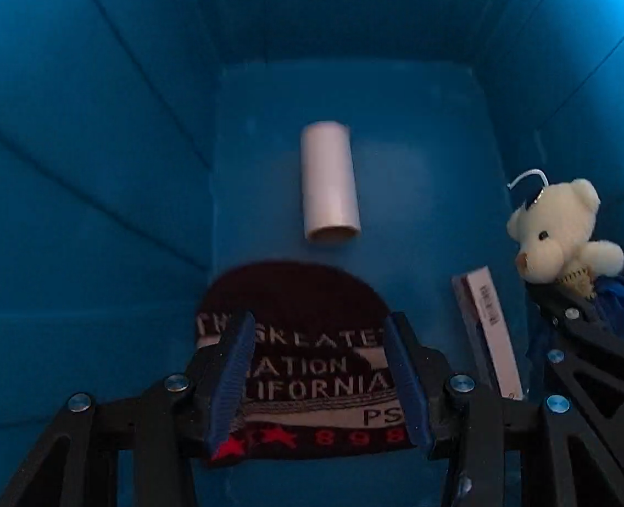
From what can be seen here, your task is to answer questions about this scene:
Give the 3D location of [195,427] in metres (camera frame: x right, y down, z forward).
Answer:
(-0.028, 0.043, 0.071)

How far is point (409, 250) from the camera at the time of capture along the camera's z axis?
0.29m

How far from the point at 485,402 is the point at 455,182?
0.902ft

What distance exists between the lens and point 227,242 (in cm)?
28.2

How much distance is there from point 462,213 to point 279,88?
0.22 meters

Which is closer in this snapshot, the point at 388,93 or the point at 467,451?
the point at 467,451

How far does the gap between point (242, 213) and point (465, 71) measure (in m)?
0.31

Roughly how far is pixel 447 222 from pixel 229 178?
0.665 feet

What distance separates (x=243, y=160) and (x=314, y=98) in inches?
3.74

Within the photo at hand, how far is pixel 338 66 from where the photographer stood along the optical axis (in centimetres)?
31.7

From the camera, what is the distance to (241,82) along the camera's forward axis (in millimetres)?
308

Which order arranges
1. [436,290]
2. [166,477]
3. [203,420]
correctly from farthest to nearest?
[436,290] > [203,420] > [166,477]

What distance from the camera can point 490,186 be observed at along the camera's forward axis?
0.30m

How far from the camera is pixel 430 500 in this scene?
24.2 cm

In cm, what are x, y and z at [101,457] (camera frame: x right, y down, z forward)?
(-5.2, 5.2, 6.0)

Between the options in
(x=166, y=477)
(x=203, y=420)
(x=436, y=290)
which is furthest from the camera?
(x=436, y=290)

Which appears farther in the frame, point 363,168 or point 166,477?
point 363,168

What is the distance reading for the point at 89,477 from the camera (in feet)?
0.16

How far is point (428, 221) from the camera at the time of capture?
0.29 m

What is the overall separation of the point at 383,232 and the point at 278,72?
0.20 metres

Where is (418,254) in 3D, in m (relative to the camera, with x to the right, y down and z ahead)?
(0.093, 0.001, 0.286)

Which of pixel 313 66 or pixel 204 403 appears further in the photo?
pixel 313 66

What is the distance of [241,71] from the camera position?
1.018 ft
